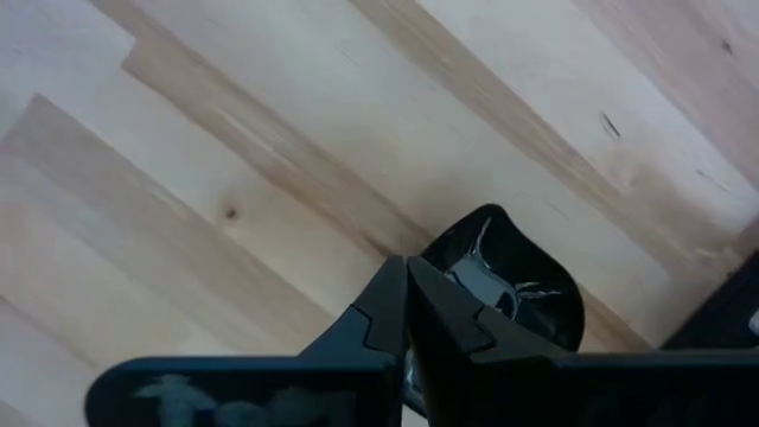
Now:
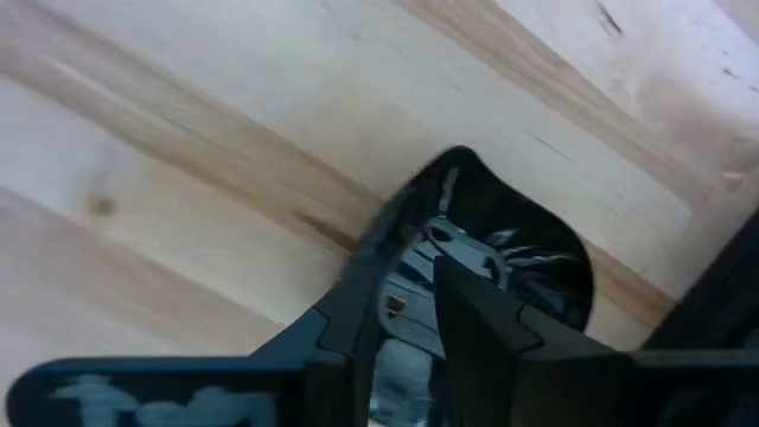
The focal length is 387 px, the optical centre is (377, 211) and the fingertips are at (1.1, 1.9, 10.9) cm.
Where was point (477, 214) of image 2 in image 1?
[501, 255]
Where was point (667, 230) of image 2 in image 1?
[648, 290]
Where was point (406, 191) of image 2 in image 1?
[449, 232]
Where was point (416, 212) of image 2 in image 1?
[455, 248]
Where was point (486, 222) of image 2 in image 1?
[507, 262]
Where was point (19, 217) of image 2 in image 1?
[173, 213]
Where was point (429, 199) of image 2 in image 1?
[466, 239]
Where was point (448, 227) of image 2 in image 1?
[478, 261]
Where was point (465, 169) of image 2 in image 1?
[494, 220]
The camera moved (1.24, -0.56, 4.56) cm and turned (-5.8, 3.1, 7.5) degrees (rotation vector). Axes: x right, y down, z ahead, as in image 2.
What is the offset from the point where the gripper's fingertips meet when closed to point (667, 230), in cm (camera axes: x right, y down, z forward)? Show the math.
Same point in image 1: (648, 290)
Lens distortion: small
With the camera's turn undone = (648, 290) rotated by (5.8, -3.1, -7.5) degrees = (620, 215)
Disparity in x = 620 - 667 = -47 px
Pixels from centre = 620 - 377 = 243 px
Depth = (focal length × move right - pixels from centre × move ahead) / disparity = (387 × 1.24 - 243 × 4.56) / (-47) = (479.88 - 1108.08) / (-47) = -628.2 / (-47) = 13.4 cm
Right of the camera ≈ 10.2 cm
Down from the camera ≈ 0.7 cm
From the fingertips = (right, down, depth) - fingertips = (10.2, 0.7, 13.4) - (1.1, 1.9, 10.9) = (9.1, -1.2, 2.5) cm
Is that point where the fingertips would close? no
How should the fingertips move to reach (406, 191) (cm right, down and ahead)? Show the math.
Same point in image 1: (449, 232)
Lens distortion: small
With the camera's turn undone = (449, 232) rotated by (5.8, -3.1, -7.5) degrees = (427, 185)
Disparity in x = 427 - 406 = 21 px
Pixels from centre = 427 - 377 = 50 px
Depth = (focal length × move right - pixels from centre × move ahead) / disparity = (387 × 1.24 - 50 × 4.56) / 21 = (479.88 - 228) / 21 = 251.88 / 21 = 12.0 cm
Right of the camera = (x - centre x) × depth / focal length = (406 - 377) × 12.0 / 387 = 0.9 cm
Down from the camera = (y - centre y) × depth / focal length = (191 - 211) × 12.0 / 387 = -0.6 cm
From the fingertips = (right, down, depth) - fingertips = (0.9, -0.6, 12.0) - (1.1, 1.9, 10.9) = (-0.2, -2.5, 1.1) cm
Is that point where the fingertips would close? no
